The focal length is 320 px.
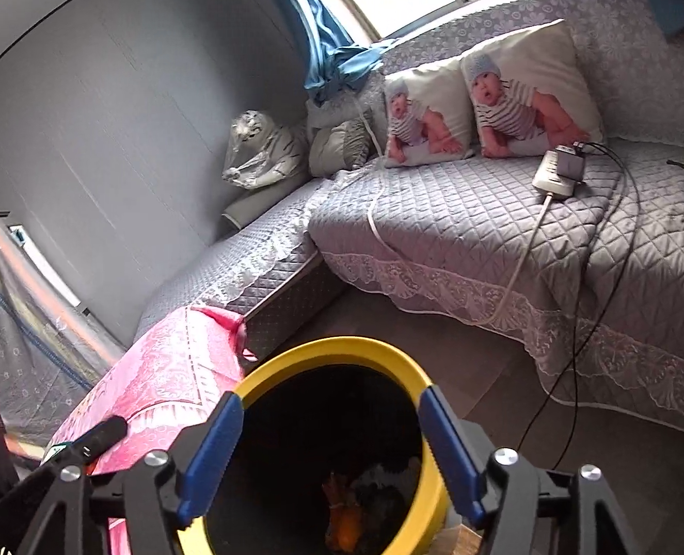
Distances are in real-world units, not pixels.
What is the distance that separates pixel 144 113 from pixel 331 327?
1.813m

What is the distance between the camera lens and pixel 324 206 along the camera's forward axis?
112.5 centimetres

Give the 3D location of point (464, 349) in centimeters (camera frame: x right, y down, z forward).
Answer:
(33.7, 19.2, 80.9)

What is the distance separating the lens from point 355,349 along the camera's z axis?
289 mm

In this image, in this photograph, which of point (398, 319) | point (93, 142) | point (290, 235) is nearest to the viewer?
point (398, 319)

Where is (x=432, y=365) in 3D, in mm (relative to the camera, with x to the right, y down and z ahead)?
(252, 241, 831)

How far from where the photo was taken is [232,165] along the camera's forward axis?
1.709m

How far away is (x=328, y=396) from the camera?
326mm

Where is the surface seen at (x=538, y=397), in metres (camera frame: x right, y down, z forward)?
(0.436, 0.250, 0.564)

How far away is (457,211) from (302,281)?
2.509ft

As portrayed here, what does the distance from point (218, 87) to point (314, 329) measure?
175.1cm

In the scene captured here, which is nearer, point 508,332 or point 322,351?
point 322,351

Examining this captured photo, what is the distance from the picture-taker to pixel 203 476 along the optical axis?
0.216ft

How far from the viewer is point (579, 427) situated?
0.425m

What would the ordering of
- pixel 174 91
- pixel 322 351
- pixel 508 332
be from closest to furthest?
1. pixel 322 351
2. pixel 508 332
3. pixel 174 91

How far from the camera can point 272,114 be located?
1982 millimetres

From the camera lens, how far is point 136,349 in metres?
0.595

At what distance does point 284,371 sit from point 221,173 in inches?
75.81

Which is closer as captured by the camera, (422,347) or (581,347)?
(581,347)

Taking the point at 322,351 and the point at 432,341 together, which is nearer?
the point at 322,351

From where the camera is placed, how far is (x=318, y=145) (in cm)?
168.8

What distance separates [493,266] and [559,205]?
0.170 metres

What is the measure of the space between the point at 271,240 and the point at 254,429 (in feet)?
3.153
